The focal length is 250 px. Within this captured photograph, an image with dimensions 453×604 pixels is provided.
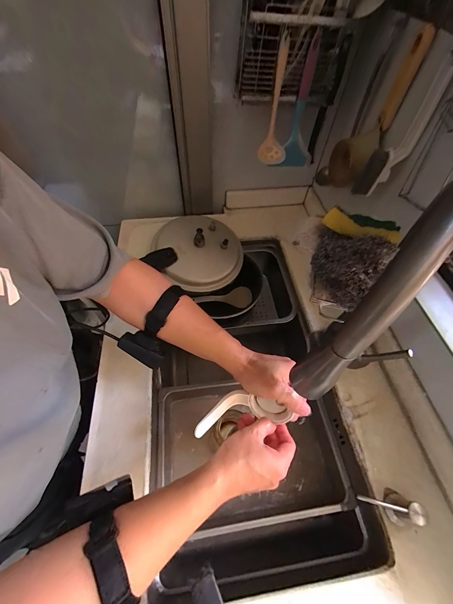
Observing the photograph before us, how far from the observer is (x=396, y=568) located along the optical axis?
36.4 centimetres

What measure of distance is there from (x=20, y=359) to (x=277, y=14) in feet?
2.11

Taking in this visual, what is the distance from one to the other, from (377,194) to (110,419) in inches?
26.00

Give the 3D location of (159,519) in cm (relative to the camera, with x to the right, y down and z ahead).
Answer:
(-6.7, 21.8, 25.1)

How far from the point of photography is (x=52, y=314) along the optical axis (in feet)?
1.02

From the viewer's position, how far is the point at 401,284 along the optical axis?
18.8cm

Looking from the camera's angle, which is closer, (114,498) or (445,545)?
(114,498)

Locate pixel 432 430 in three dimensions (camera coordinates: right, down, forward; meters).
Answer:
(0.356, 0.221, 0.430)

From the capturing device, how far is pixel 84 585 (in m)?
0.20

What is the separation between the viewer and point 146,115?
1221 millimetres

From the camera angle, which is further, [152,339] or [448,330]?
[448,330]

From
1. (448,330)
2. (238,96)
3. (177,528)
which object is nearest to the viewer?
(177,528)

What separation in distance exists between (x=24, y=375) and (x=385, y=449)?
0.57 metres

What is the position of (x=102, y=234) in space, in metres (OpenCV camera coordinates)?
(-0.161, -0.088, 0.324)

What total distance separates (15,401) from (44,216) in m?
0.20

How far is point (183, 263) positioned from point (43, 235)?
394 millimetres

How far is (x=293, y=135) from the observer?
0.61 metres

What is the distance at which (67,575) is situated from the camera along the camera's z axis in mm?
205

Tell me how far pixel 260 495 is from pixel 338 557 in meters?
0.15

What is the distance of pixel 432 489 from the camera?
1.366 feet

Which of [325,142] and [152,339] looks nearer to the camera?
[152,339]

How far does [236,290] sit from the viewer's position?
0.78m

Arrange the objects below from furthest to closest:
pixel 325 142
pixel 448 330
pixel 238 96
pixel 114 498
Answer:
1. pixel 325 142
2. pixel 238 96
3. pixel 448 330
4. pixel 114 498
